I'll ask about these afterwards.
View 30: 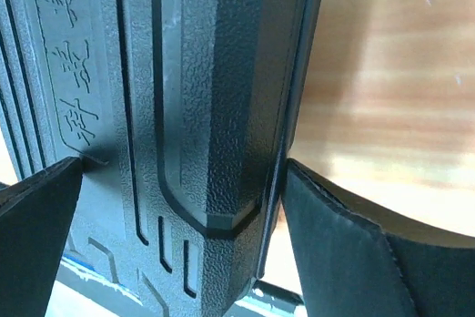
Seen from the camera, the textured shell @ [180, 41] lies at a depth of 9.2 centimeters.
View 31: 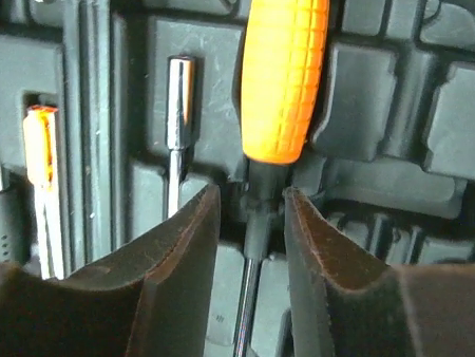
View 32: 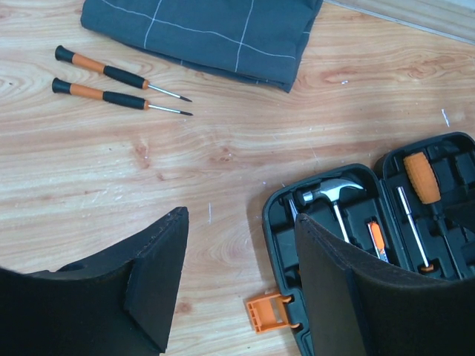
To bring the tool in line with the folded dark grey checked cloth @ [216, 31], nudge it left.
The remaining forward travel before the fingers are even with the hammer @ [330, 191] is 11.9 centimeters.
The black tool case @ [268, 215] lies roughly 16.1 centimeters from the fingertips.
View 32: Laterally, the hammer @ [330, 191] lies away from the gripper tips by 9.7 centimeters to the right.
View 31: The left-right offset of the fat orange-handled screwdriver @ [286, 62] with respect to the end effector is 1.2 centimeters to the right.
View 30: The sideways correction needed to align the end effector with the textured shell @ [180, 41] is 0.3 centimeters to the right.
